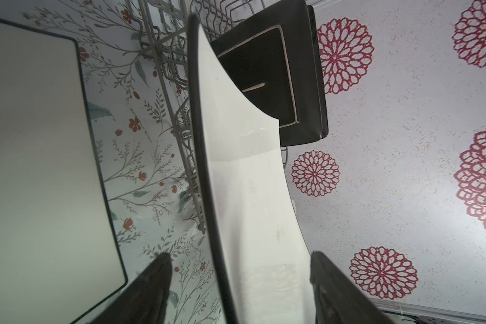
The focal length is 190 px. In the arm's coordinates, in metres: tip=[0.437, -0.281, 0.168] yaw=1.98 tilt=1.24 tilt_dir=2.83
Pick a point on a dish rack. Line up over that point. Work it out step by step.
Dish rack: pixel (161, 7)
Where the gripper would land: (77, 246)
Offset right in the picture: about 0.037 m
Offset up in the picture: about 0.319 m
Picture right, in the arm's axes = (cos(yaw), sin(yaw)) = (cos(1.98), sin(1.98)) = (-0.398, 0.917)
Picture up, in the arm's axes = (-sin(yaw), cos(yaw)) = (-0.917, -0.398)
Move = offset right * picture right + offset up * picture up = 0.037 * (-0.398, 0.917) + 0.319 * (-0.917, -0.398) = (-0.307, -0.093) m
Goal = tip + move = (0.437, -0.281) + (-0.307, -0.093) = (0.130, -0.374) m
Length of the move = sqrt((-0.307)^2 + (-0.093)^2) = 0.321 m
Already lined up (within 0.02 m)? 0.321 >= 0.02, so no
